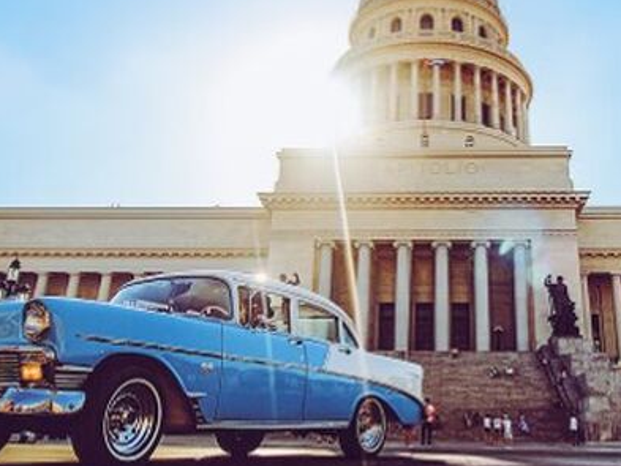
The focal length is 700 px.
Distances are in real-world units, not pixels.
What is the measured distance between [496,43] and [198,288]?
168 feet

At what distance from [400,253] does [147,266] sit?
53.8 feet

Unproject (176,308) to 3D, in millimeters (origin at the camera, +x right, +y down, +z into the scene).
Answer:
(-1160, 661, 6594)

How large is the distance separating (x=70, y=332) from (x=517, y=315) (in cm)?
3497

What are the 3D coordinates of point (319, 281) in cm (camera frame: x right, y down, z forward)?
(71, 273, 4046)

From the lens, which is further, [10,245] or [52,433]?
[10,245]

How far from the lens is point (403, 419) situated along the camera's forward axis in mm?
8749

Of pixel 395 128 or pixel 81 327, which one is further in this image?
pixel 395 128

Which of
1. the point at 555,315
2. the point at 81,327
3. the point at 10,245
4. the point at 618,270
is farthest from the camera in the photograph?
the point at 10,245

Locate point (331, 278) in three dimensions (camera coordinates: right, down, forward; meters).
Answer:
(1.34, 2.57, 40.60)

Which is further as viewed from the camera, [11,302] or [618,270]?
[618,270]

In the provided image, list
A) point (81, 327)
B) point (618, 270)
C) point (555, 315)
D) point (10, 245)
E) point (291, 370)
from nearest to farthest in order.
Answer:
1. point (81, 327)
2. point (291, 370)
3. point (555, 315)
4. point (618, 270)
5. point (10, 245)

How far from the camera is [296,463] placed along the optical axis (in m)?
7.39

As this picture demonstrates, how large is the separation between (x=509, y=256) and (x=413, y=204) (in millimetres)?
6485

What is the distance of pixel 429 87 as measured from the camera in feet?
169

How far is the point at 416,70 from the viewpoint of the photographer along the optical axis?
51437 millimetres

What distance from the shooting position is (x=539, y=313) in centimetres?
3688

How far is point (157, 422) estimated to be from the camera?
576 centimetres

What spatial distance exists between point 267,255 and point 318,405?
3683cm

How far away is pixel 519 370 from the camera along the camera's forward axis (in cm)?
2988

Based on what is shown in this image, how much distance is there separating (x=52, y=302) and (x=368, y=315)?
35033 mm

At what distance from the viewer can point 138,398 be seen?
569 cm

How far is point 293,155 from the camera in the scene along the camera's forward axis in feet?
142
